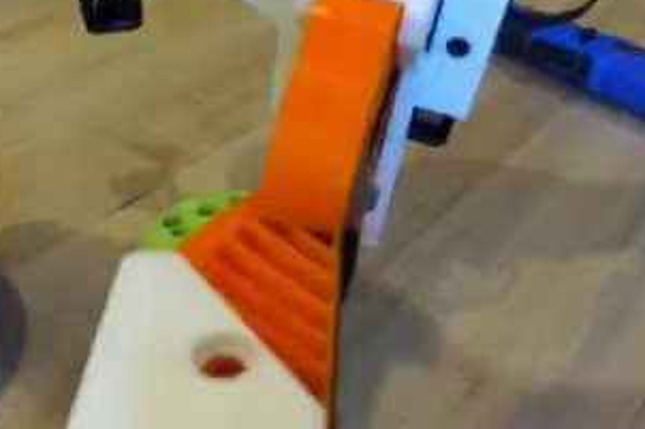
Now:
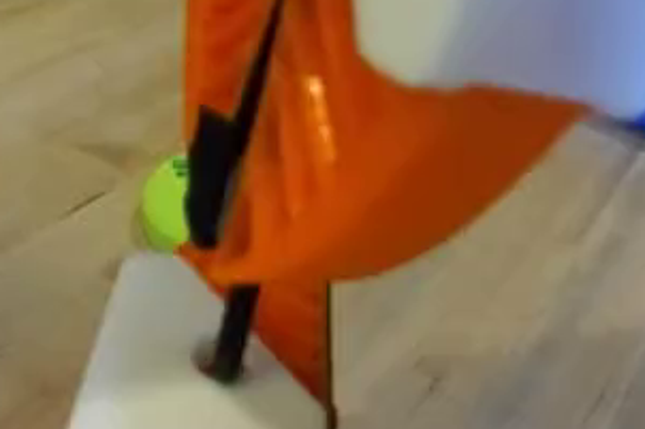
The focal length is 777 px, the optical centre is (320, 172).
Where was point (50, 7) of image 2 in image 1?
hidden
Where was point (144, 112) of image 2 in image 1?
[188, 112]
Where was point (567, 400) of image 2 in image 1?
[608, 406]
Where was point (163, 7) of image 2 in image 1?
[208, 9]
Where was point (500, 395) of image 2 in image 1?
[541, 399]
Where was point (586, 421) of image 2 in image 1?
[628, 428]
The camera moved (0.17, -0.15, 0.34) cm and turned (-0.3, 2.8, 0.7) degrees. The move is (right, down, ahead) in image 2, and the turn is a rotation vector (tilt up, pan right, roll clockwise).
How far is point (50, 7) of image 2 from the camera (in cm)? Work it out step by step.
In image 1: hidden, so can't triangulate
Depth by eye ≈ 61.0 cm
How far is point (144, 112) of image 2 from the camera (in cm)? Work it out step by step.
In image 1: (188, 112)
Lens distortion: small
With the camera's turn undone = (188, 112) rotated by (0.3, -2.8, -0.7) degrees = (148, 109)
Disparity in x = 148 - 144 = 4 px, too small to triangulate
Depth by eye ≈ 50.8 cm
